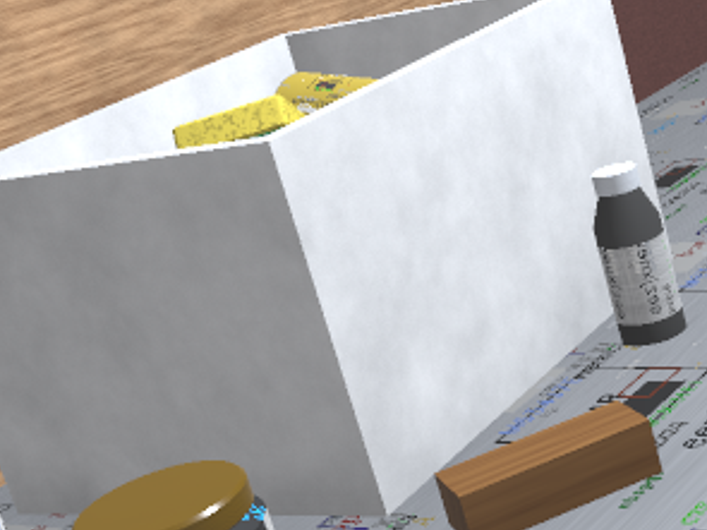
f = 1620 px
Q1. How far back from the lens is the bottle near x=636, y=257 in m? Number only.
A1. 1.028

Q2. what is distance of the block near x=547, y=473 to the camera
Answer in m. Number only.
A2. 0.834

Q3. Tell me if the point at x=307, y=245 is beyond 0.4 metres from the camera. Answer yes or no.
A3. Yes

Q4. Which sits closer to the camera, the point at x=87, y=384 or the point at x=638, y=423, in this frame?
A4. point at x=638, y=423

Q5. Camera distance of the point at x=583, y=281 in m? Number only.
A5. 1.098

Q6. Tell me the distance between the camera and the point at x=17, y=169. Answer in m. Number only.
A6. 1.099

Q7. Is the point at x=485, y=250 more distant from the camera than 0.4 metres? Answer yes or no.
A7. Yes

Q8. i need the depth for the point at x=557, y=358
Answer in m. Number only.
A8. 1.063

